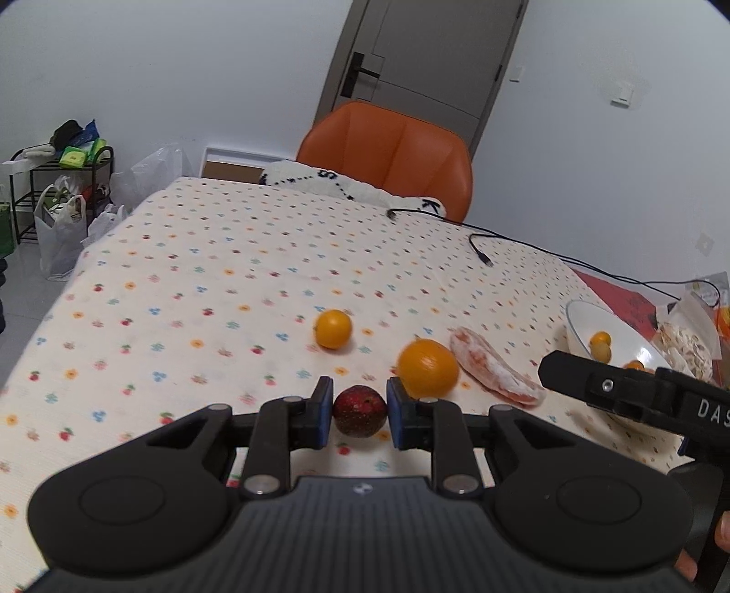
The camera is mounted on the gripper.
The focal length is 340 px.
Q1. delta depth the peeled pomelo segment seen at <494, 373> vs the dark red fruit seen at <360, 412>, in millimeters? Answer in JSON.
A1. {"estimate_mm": 82}

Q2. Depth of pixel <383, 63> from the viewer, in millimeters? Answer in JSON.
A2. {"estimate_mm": 1310}

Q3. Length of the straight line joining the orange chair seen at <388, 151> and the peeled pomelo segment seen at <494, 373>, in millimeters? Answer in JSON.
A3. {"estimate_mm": 809}

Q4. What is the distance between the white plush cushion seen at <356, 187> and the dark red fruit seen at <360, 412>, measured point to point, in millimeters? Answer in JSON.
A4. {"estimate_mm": 752}

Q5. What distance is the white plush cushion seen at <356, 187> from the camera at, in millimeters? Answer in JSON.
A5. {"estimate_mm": 808}

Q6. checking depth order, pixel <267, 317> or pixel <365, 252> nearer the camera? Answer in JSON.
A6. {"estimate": "pixel <267, 317>"}

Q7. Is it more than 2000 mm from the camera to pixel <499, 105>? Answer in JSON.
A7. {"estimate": false}

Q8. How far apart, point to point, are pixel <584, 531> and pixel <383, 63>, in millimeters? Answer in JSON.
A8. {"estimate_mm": 1737}

